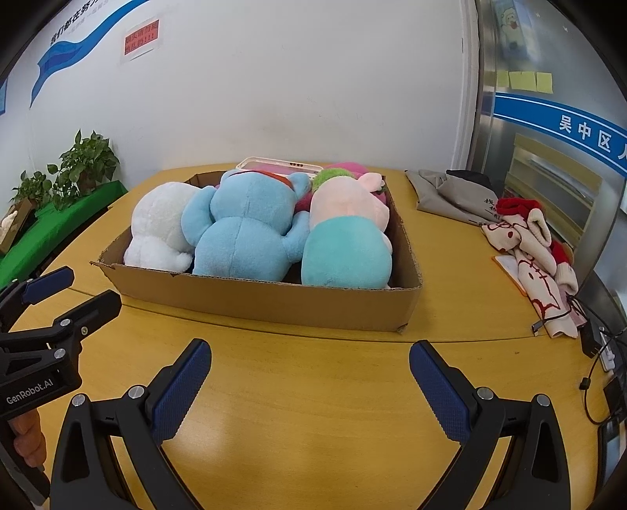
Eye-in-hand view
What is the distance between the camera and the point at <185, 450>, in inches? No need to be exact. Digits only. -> 6
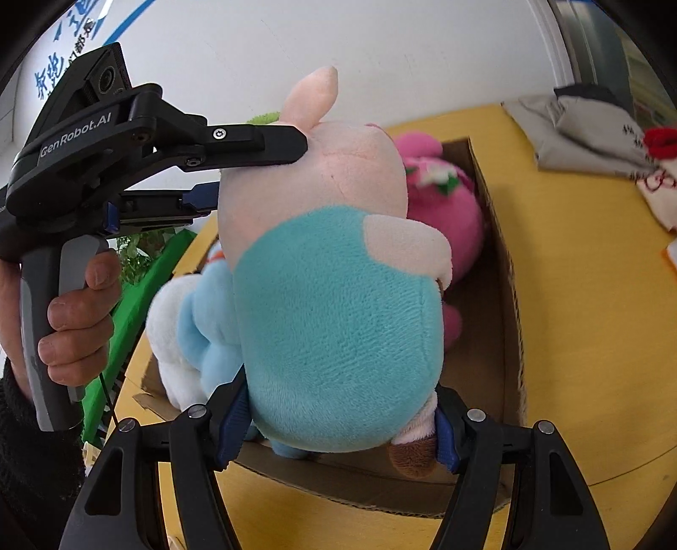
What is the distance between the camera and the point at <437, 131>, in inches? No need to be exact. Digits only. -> 19
